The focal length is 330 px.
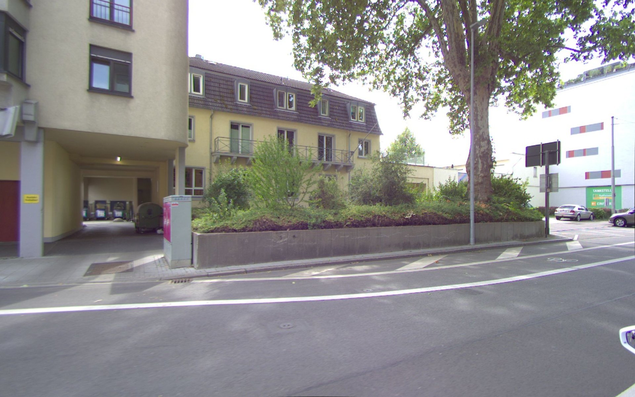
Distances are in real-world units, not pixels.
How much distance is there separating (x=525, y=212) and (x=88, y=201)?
35.1 metres

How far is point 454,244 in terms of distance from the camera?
498 inches

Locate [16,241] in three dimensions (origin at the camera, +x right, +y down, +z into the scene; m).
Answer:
(-10.50, 1.35, 11.28)

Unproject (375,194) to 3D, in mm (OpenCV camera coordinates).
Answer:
(2426, -259, 14180)

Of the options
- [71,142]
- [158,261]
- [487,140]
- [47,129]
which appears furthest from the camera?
[487,140]

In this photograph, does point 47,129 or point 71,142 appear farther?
point 71,142

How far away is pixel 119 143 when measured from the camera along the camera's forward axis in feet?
40.2

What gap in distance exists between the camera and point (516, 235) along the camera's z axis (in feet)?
50.4

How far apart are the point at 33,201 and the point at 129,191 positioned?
82.2 ft

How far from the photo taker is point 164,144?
12599mm

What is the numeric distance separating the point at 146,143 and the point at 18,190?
14.8 ft

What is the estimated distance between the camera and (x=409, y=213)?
1218 cm

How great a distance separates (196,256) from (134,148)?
778 centimetres

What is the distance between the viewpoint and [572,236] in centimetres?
1698

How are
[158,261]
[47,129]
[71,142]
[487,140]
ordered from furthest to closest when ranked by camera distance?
[487,140], [71,142], [47,129], [158,261]

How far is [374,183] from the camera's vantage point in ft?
48.8

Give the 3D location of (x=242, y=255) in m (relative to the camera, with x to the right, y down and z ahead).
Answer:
(-2.08, 1.40, 8.73)

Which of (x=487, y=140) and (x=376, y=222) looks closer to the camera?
(x=376, y=222)

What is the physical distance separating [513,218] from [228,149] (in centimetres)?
1769

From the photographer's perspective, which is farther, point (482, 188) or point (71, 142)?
point (482, 188)

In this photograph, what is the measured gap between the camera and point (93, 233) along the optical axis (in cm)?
1499

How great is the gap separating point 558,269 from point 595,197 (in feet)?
139

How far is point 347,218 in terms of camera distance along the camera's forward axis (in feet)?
35.2
